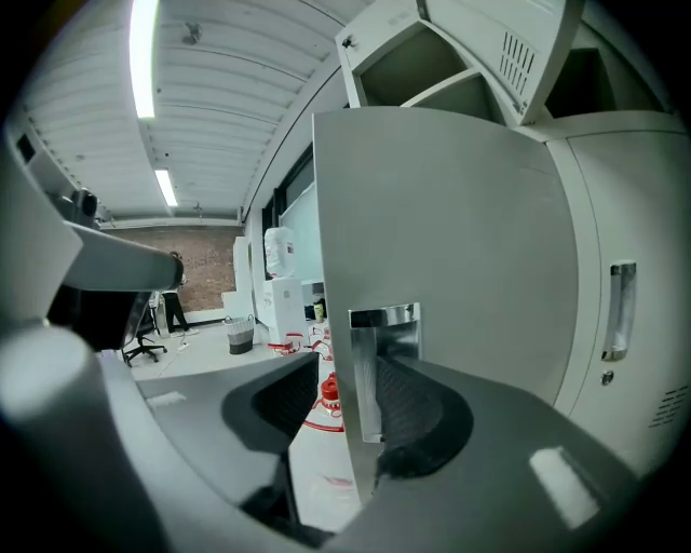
How far back from the lens is pixel (215, 332) in feet? Round it.

~9 ft

I need to know: is pixel (212, 329) over 4 ft from the camera?

Yes

How far into the scene is pixel (293, 177), counting from the camera in feet? Round it.

~8 ft

What's the depth of pixel (203, 258) in this frame in feet? Round it.

~11 ft

Distance between pixel (212, 329) and pixel (215, 332) please
(Unit: feet) Round it.

~1 ft

